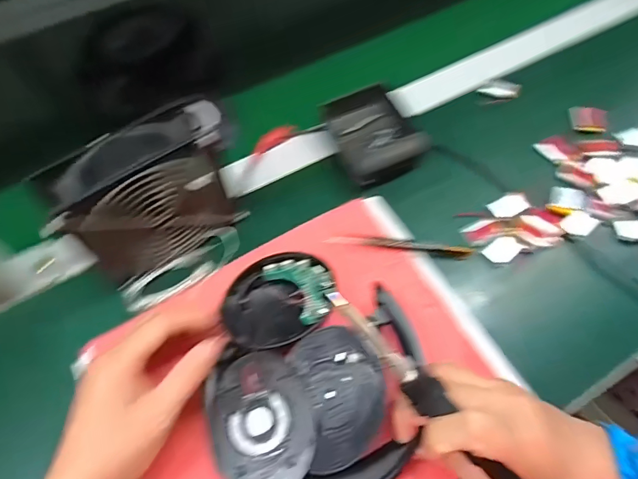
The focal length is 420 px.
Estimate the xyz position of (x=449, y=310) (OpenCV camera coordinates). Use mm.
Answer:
(106, 58, 344)

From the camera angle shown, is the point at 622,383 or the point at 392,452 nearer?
the point at 392,452

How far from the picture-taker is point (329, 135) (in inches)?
16.63

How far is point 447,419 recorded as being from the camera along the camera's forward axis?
0.219 metres

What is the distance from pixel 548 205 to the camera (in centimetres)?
39.4

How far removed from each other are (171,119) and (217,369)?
7.13 inches

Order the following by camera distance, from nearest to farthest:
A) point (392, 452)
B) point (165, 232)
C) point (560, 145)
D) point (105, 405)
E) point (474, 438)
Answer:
point (474, 438) → point (105, 405) → point (392, 452) → point (165, 232) → point (560, 145)

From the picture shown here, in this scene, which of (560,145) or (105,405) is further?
(560,145)

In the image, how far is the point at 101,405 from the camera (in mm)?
241

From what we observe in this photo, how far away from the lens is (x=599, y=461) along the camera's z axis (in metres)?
0.248

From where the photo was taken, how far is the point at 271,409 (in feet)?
0.890

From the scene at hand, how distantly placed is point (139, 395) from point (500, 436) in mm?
205

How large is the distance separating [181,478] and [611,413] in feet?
1.881

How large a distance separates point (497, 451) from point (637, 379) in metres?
0.426

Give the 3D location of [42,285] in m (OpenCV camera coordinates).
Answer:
(-0.247, 0.041, 0.376)

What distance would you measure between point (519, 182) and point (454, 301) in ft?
0.507

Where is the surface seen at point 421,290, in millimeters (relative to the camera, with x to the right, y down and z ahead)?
(85, 42, 348)

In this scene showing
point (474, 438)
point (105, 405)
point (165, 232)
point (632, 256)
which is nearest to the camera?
point (474, 438)

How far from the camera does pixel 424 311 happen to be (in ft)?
1.111

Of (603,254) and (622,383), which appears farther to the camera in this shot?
(622,383)

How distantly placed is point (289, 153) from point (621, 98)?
2.580 feet

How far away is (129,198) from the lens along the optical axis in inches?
11.09

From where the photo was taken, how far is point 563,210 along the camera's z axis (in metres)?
0.385
